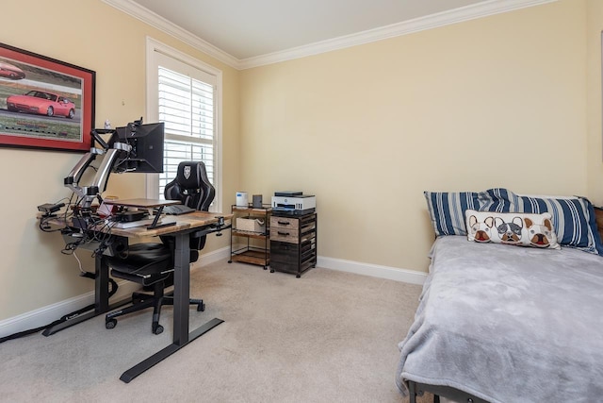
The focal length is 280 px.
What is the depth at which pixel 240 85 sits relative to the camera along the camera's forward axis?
4.06 metres

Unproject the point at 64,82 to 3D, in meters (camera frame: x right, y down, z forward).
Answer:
(-1.82, -0.91, 2.18)

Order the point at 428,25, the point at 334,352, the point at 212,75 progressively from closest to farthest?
the point at 334,352
the point at 428,25
the point at 212,75

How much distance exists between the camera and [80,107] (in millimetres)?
2273

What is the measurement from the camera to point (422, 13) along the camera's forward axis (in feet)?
9.11

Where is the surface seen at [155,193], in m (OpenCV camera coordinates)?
(-1.50, -0.09, 2.93)

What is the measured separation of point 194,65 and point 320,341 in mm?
3194

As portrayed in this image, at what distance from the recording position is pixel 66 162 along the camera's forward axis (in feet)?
7.34

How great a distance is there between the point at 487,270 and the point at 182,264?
5.88 ft

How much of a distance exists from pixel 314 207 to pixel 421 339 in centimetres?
246

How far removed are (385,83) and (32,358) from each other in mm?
3686

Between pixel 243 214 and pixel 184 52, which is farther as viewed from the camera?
pixel 243 214

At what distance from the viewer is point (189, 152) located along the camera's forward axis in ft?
11.0

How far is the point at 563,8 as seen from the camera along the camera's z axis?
239 centimetres

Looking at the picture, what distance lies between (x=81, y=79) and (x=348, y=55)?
2625 millimetres

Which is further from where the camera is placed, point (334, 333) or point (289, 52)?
point (289, 52)

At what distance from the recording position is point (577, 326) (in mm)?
968

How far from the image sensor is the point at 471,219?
229 cm

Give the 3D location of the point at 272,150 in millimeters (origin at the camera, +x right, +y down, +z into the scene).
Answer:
(-391, -692, 3861)

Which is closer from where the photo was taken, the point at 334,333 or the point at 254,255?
the point at 334,333

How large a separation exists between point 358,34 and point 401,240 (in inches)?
91.9

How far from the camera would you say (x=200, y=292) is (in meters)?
2.75

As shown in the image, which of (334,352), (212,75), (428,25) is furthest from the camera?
(212,75)
